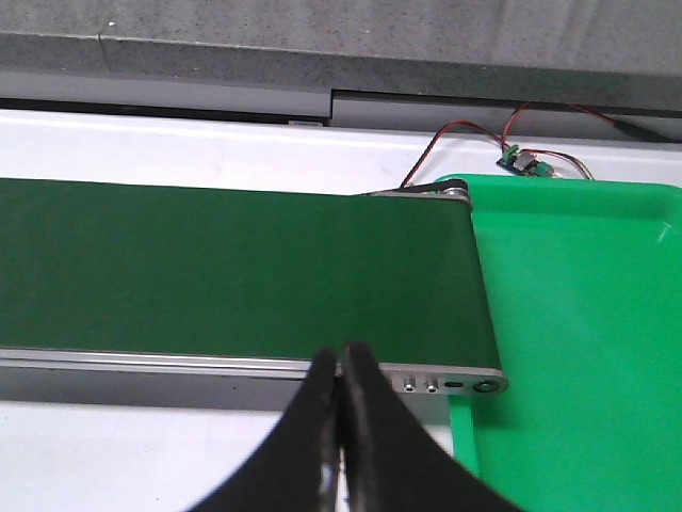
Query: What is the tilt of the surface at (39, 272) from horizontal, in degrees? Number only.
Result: 0
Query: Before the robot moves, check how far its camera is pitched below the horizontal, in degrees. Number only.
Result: 49
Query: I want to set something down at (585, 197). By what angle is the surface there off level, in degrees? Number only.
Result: 75
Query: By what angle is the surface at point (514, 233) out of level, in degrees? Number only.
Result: 1
